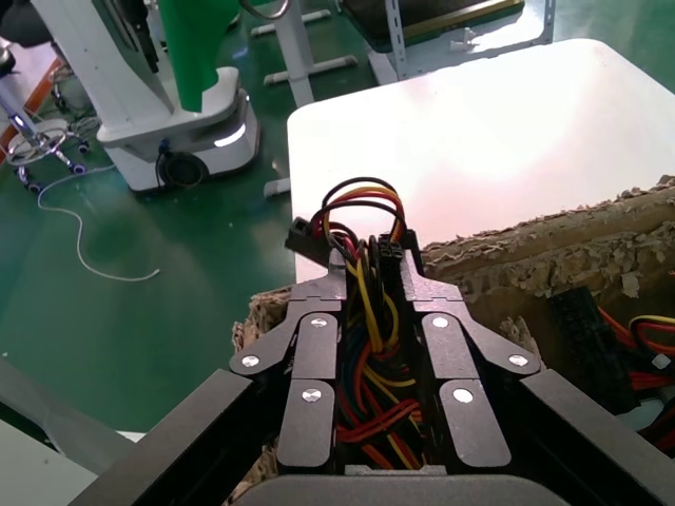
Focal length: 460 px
Q1. What's nearer the camera in this picture, point (x=580, y=133) or point (x=352, y=66)?
1: point (x=352, y=66)
2: point (x=580, y=133)
A1. 2

Q2. Estimate the camera's range to point (x=440, y=38).
1: 0.91 m
2: 1.61 m
3: 0.51 m
4: 0.29 m
A2. 2

Q3. Where along the depth axis is point (x=404, y=86), counting from the camera?
1: 0.86 m
2: 0.59 m
A3. 1

Q4. Estimate depth: point (x=35, y=319).
1: 2.84 m
2: 1.89 m
A4. 2

Q5. Depth estimate for point (x=59, y=180), please.
1: 2.72 m
2: 1.57 m
3: 4.71 m
A5. 1

Q6. I want to know how far point (x=68, y=35) is from the camera.
1: 4.68 m
2: 2.76 m
3: 1.63 m
A6. 3

Q7. Distance, point (x=35, y=319) to point (x=404, y=86)?
1: 0.66 m
2: 1.81 m
3: 1.09 m
4: 3.01 m
A7. 2

